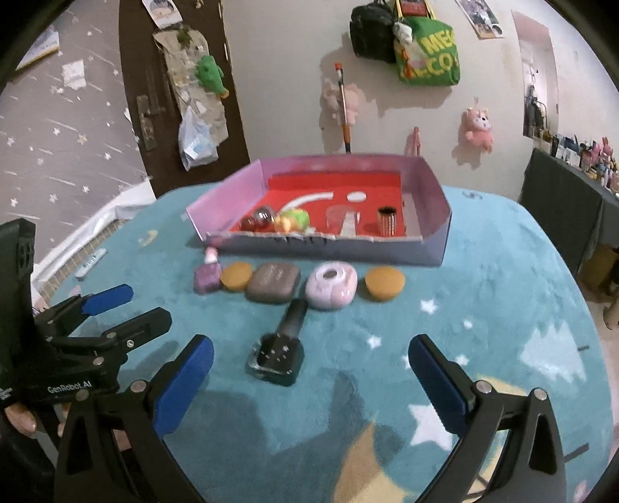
- Compare the depth of the shallow pink box near <432, 247> and the dark nail polish bottle near <281, 348>; which is closer to the camera?
= dark nail polish bottle
- How far would I have to move to get from the yellow-green toy near <291, 220> to the grey-brown rounded case near <273, 287> in a straight line? Give it in cm. Leave out the unit.
= 10.2
- From this vantage point, how far off is the teal table near <483, 271>? Give it in cm. Leave out the unit.
= 21.5
- How broad is the pale pink round case near <331, 290>? Give it in cm. Leave out the unit.
= 4.5
- What distance separates the pink nail polish bottle near <207, 275> from the small bronze cylinder near <388, 221>? Give it in cm. Leave out the unit.
= 21.9
- Please compute the straight-line distance between the orange round disc near <236, 275> and the dark nail polish bottle near <281, 348>. Give it in cm. Leave out the unit.
= 11.0
